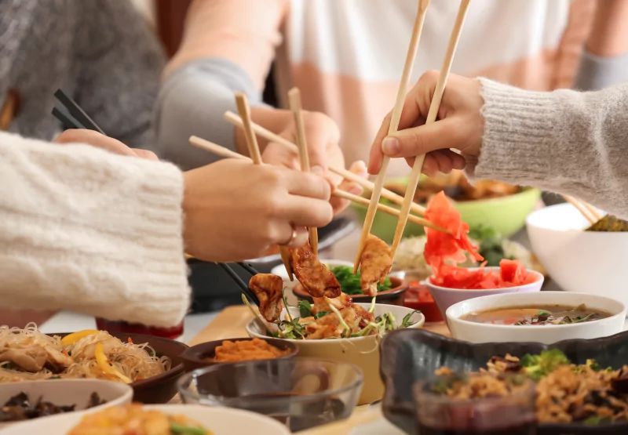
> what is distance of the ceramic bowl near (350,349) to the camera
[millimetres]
Somewhere near 705 mm.
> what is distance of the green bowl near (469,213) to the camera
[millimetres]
Somewhere near 1201 mm.
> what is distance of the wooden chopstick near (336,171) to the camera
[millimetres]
Somewhere near 869 mm.
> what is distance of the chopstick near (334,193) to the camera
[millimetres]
Somewhere near 809 mm.
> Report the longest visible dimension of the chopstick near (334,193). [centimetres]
20.1 cm, roughly.
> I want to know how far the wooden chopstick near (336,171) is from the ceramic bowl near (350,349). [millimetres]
They're about 206 mm apart.
